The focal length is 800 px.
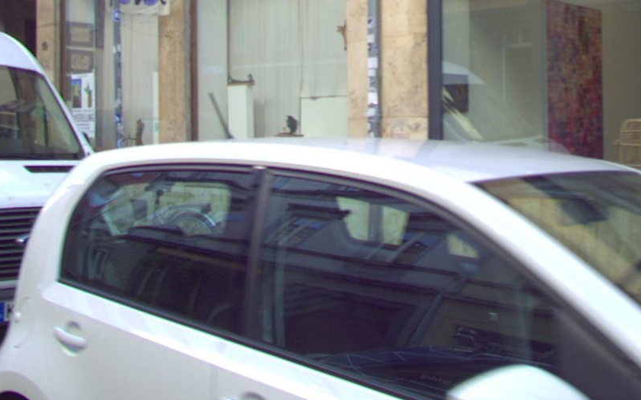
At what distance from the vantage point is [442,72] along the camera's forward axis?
257 inches

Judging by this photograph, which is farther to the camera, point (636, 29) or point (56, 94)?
point (636, 29)

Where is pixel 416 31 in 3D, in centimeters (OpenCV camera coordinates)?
(82, -139, 664)

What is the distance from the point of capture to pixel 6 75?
5.94 m

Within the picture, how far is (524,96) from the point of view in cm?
802

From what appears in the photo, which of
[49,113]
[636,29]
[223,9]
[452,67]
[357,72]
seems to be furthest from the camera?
[636,29]

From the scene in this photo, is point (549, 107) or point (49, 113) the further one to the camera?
point (549, 107)

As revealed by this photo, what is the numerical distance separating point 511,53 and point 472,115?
3.83 feet

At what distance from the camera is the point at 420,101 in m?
6.68

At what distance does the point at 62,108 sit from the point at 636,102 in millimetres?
7357

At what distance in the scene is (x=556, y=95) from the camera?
8.39m

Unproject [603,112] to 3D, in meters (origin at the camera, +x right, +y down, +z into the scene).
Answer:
(3.35, -1.00, 9.23)

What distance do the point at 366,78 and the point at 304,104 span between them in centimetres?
169

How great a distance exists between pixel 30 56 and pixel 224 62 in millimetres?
3415

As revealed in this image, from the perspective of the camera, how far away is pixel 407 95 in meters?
6.75

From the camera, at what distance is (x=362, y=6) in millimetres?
7031

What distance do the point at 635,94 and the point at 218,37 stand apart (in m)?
5.34

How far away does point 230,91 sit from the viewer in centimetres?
952

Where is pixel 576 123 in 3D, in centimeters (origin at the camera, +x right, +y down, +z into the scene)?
(287, -83, 877)

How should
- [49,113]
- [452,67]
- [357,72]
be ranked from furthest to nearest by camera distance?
[357,72]
[452,67]
[49,113]

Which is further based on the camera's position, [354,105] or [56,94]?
[354,105]

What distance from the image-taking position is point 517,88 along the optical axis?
7903 mm

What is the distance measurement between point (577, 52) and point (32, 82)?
19.2ft
